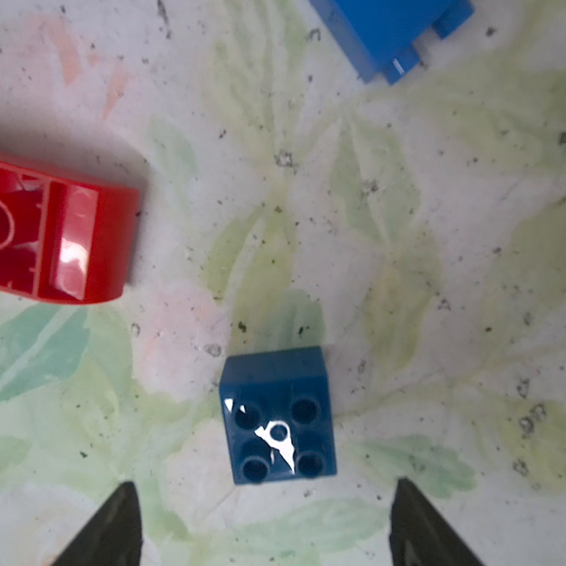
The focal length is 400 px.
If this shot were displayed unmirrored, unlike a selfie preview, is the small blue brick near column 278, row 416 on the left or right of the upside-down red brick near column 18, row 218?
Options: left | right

right

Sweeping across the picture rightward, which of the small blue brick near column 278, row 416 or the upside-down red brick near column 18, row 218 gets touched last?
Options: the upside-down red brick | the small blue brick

the small blue brick

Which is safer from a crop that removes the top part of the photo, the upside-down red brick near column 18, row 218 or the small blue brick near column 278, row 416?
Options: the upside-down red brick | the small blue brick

the small blue brick

